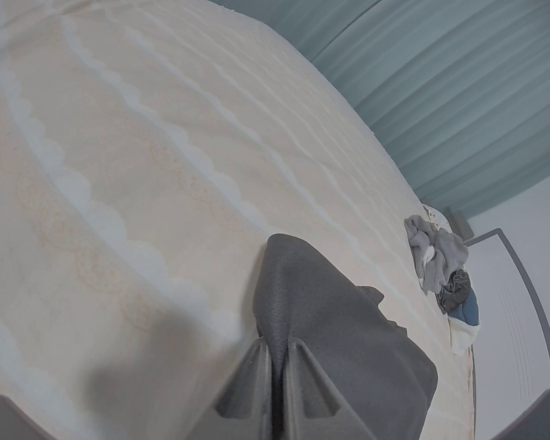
Query: which of point (456,196) and point (430,314) does the camera see from farther away
Result: Point (456,196), by depth.
Query: Looking at this photo, what's the depth of point (439,353)? A rough figure will do.
Result: The camera is 30 cm from point (439,353).
Query: Need the closer of point (136,201) and point (331,81) to the camera.
Result: Point (136,201), by the look of it.
Query: I'd like the distance from the camera to point (96,240). A rough figure will do.
Result: Close to 7 cm.
